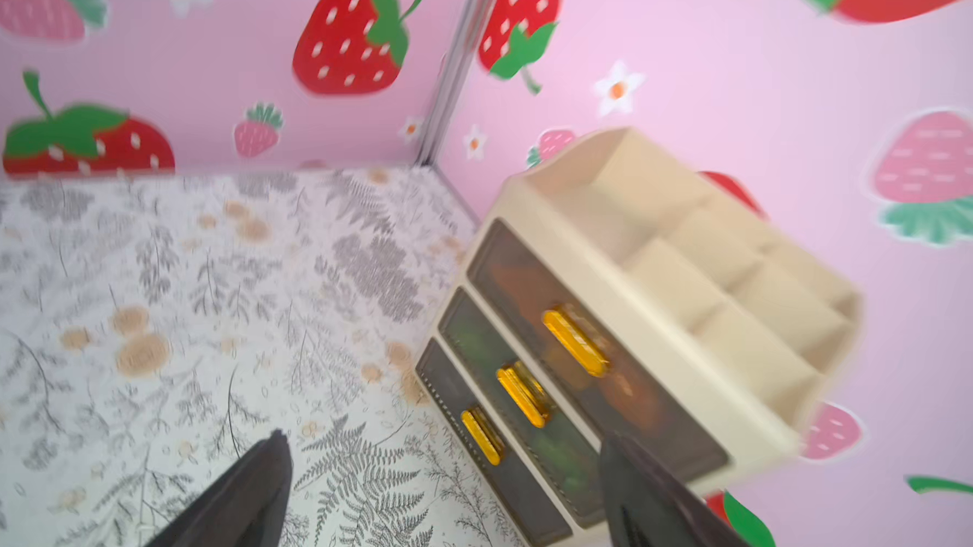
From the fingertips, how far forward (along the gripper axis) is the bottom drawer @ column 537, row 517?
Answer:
around 13.1 centimetres
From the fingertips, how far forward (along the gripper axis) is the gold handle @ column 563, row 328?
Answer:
around 14.6 centimetres
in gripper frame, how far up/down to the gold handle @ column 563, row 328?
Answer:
7.1 centimetres down
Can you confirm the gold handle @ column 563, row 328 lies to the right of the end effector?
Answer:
yes
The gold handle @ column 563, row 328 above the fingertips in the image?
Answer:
yes
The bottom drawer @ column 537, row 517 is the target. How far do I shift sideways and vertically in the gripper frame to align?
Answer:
8.4 centimetres right, 25.1 centimetres down
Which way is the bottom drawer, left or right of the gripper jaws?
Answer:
right
